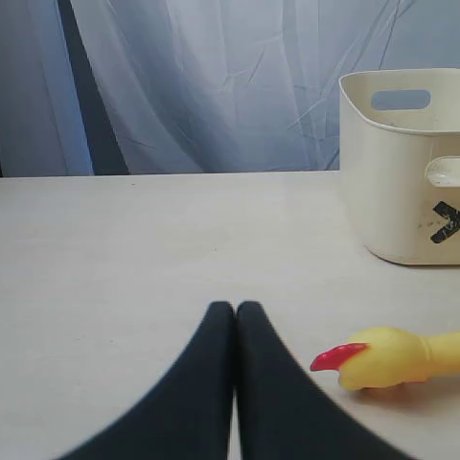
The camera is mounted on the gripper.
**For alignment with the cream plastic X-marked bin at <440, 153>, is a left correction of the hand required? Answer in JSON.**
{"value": false}

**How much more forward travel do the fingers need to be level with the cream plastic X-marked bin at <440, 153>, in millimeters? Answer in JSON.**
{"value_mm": 292}

